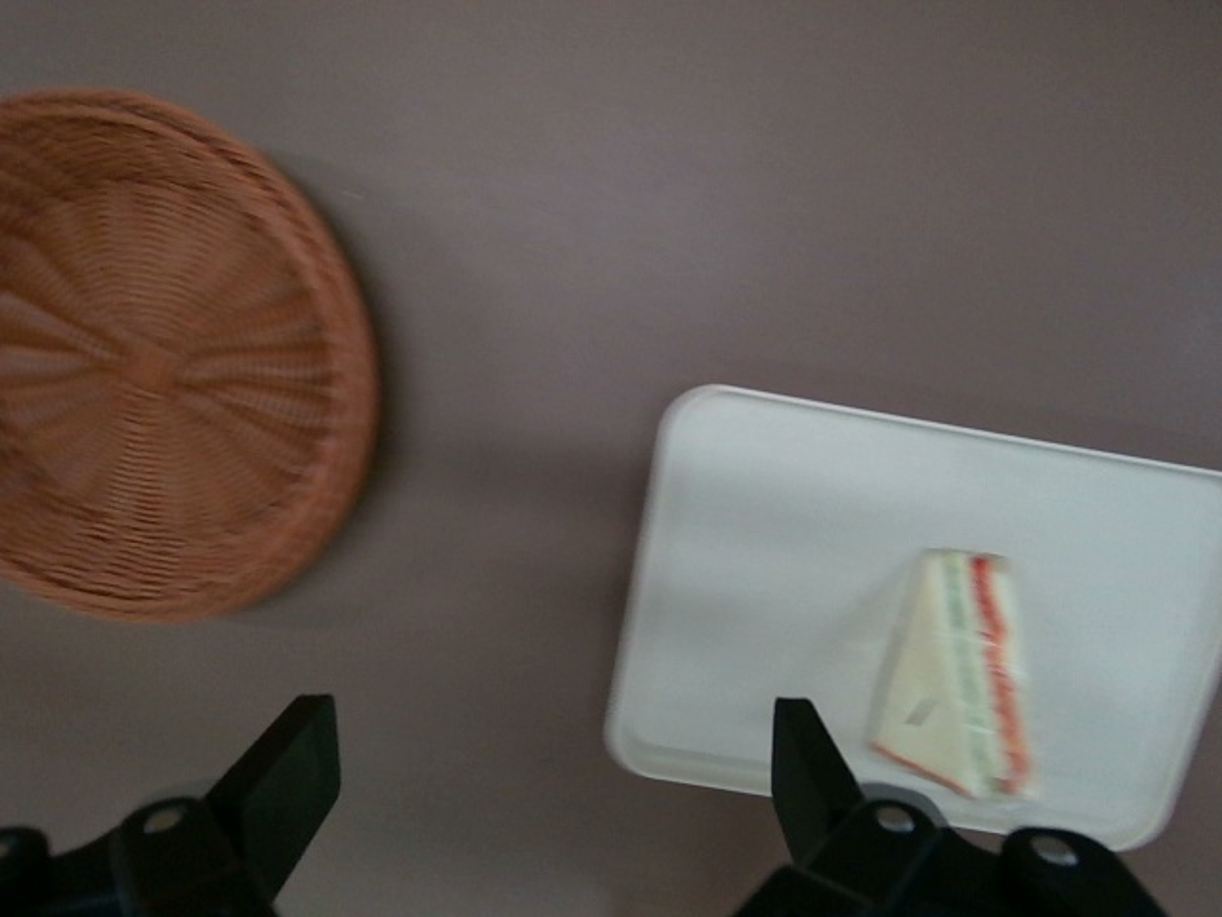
- Not the length, the width: how wide is the sandwich? No need to be exact.
- Roughly 9cm.
- How much distance separates the camera from the tray? No need to be exact.
- Roughly 47cm.
- Kindly provide the distance between the basket near (163, 362) and the tray near (764, 554). No need to be exact.
- Roughly 39cm.
- Range to the sandwich? No need to be exact.
- Roughly 48cm.
